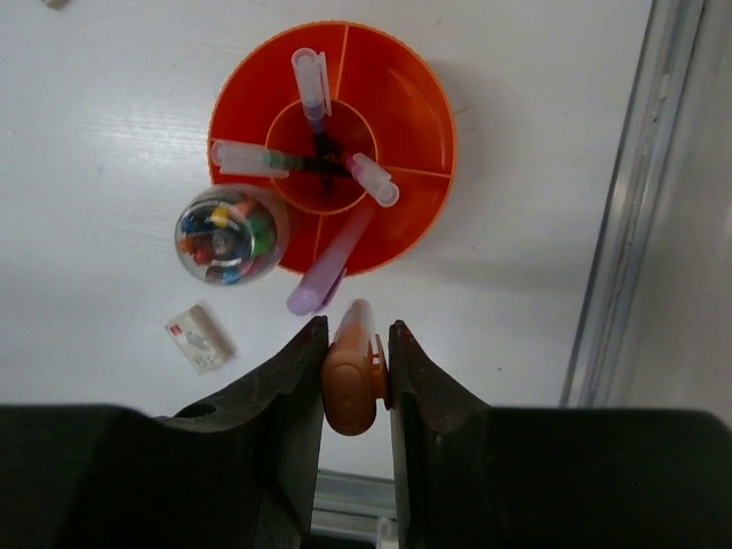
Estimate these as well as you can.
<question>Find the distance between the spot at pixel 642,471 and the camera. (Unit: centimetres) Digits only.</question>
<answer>3.2</answer>
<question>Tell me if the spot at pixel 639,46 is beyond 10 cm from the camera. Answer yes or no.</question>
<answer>yes</answer>
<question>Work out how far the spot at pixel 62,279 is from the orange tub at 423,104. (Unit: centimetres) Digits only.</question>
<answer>34.9</answer>
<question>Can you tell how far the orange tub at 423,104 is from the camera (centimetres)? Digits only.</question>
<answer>31.6</answer>
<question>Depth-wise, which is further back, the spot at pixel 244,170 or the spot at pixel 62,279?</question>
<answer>spot at pixel 62,279</answer>
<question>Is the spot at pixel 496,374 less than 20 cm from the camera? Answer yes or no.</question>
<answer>no</answer>
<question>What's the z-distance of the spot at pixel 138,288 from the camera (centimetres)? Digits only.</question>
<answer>39.5</answer>
